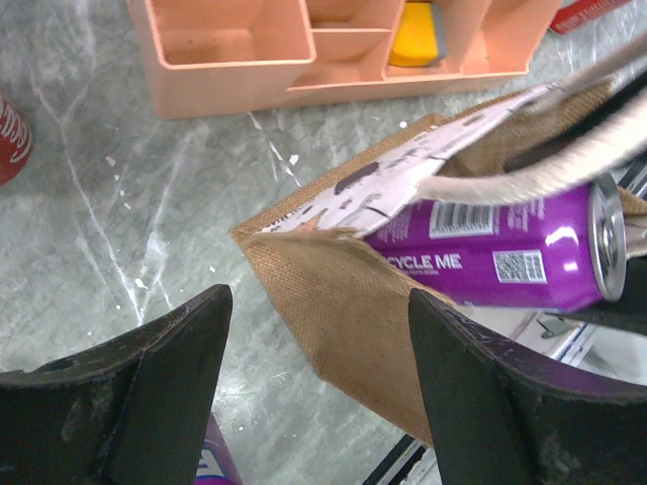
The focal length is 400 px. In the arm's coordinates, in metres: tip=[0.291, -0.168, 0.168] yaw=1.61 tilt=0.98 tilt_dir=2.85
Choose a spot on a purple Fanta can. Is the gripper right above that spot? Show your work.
Purple Fanta can: pixel (551, 253)
Where the gripper would land: (237, 276)
Offset right in the image ≈ 0.077 m
Offset up in the image ≈ 0.016 m
Image right, in the arm's axes = (cos(yaw), sin(yaw)) = (cos(1.61), sin(1.61)) = (-0.039, 0.999)
Image up, in the arm's axes = (-sin(yaw), cos(yaw)) = (-0.999, -0.039)
Move = offset right × image right + offset up × image up = 0.077 × (-0.039, 0.999) + 0.016 × (-0.999, -0.039) = (-0.019, 0.076) m
New position = tip + move = (0.291, -0.168) + (-0.019, 0.076) = (0.272, -0.092) m
Distance to move = √((-0.019)² + 0.076²) = 0.078 m
Lined up (within 0.02 m)? 0.078 ≥ 0.02, so no
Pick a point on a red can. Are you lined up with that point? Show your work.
Red can: pixel (578, 15)
Where the gripper would land: (237, 276)
Offset right in the image ≈ 0.336 m
Offset up in the image ≈ 0.261 m
Image right, in the arm's axes = (cos(yaw), sin(yaw)) = (cos(1.61), sin(1.61)) = (-0.039, 0.999)
Image up, in the arm's axes = (-sin(yaw), cos(yaw)) = (-0.999, -0.039)
Move = offset right × image right + offset up × image up = 0.336 × (-0.039, 0.999) + 0.261 × (-0.999, -0.039) = (-0.274, 0.325) m
New position = tip + move = (0.291, -0.168) + (-0.274, 0.325) = (0.017, 0.157) m
Distance to move = √((-0.274)² + 0.325²) = 0.425 m
Lined up (within 0.02 m)? 0.425 ≥ 0.02, so no
